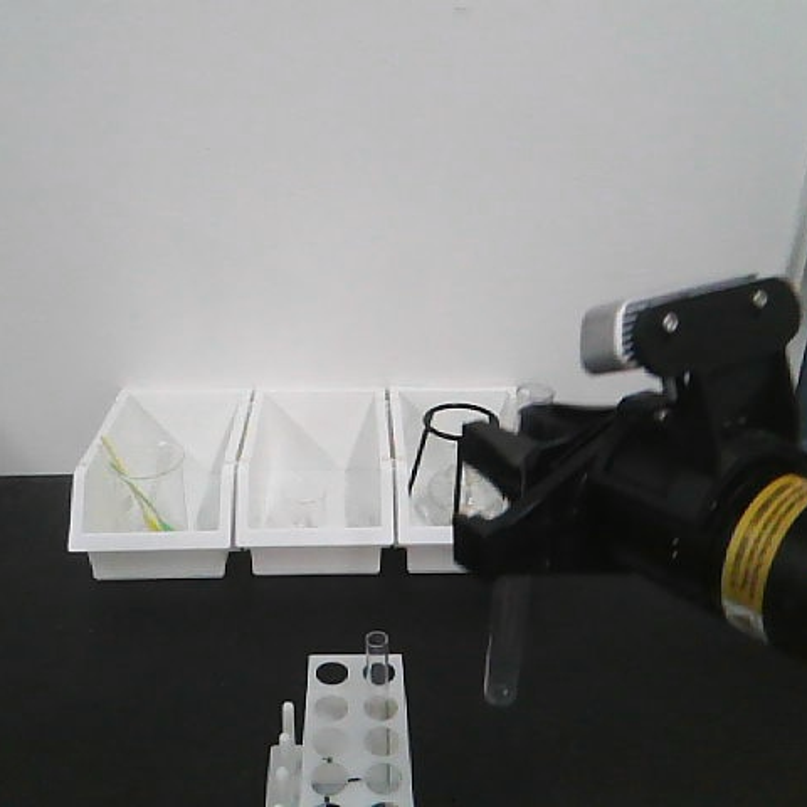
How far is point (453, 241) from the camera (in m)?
0.920
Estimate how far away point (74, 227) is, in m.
0.906
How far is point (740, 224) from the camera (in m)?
0.927
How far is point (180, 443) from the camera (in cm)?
99.3
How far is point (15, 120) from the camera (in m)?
0.859
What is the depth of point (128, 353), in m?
0.958
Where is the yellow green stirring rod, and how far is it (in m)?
(157, 522), 0.900 m
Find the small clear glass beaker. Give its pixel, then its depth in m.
(303, 513), 0.923 m
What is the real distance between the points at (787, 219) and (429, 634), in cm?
60.9
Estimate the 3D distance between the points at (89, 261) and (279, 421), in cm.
28.1
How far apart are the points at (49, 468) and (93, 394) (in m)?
0.120
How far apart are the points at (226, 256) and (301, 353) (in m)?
0.142
